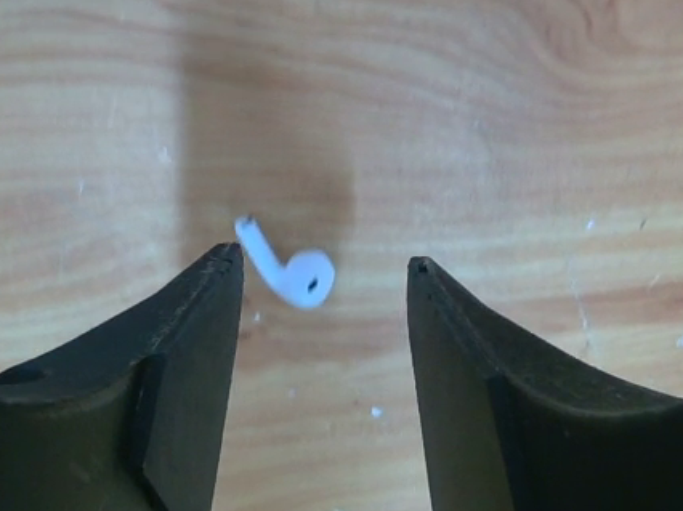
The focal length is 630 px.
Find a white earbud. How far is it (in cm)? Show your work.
Pixel: (303, 282)
Edges: (243, 246), (329, 289)
Span in pixels = sqrt((329 - 243)^2 + (289 - 246)^2) = 96 px
True span: about 2.9 cm
Depth = focal length * true span / span in pixels = 630 * 2.9 / 96 = 19.0 cm
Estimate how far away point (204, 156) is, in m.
0.174
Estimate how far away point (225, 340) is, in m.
0.131
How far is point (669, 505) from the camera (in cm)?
4.1
